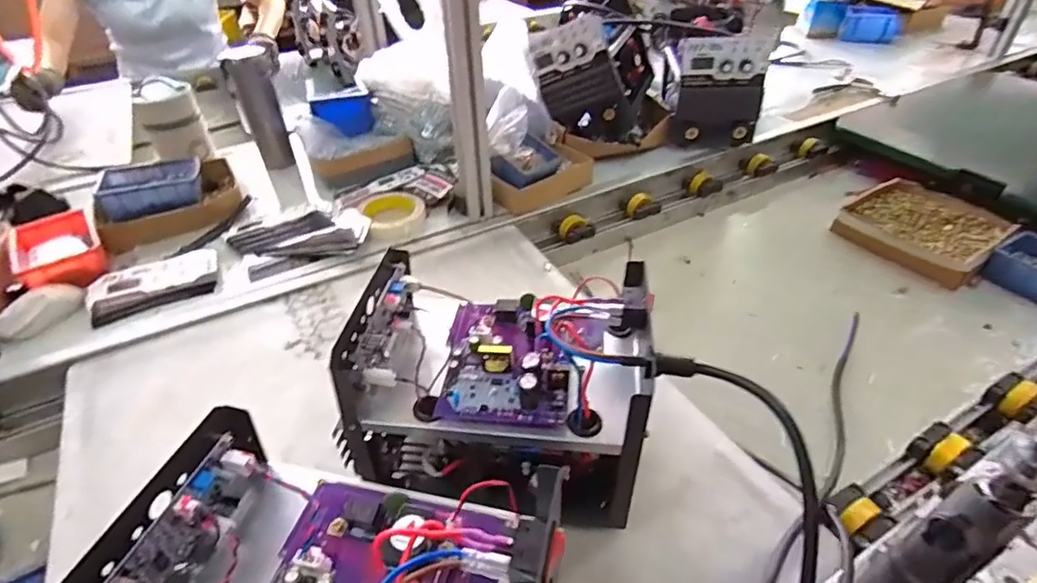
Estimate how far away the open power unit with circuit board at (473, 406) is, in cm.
48.5
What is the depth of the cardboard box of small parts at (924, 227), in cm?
94.3
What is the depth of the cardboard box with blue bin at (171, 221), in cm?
88.4
